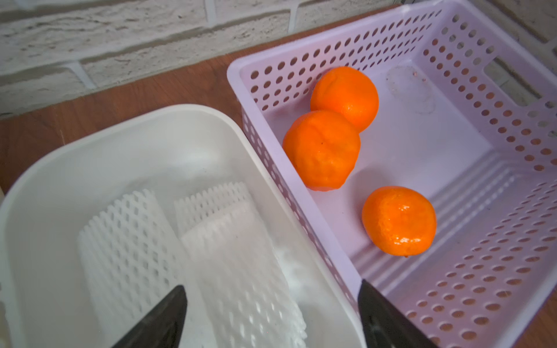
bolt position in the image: no bolt in view
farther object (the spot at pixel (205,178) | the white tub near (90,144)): the spot at pixel (205,178)
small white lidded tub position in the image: can't see any small white lidded tub
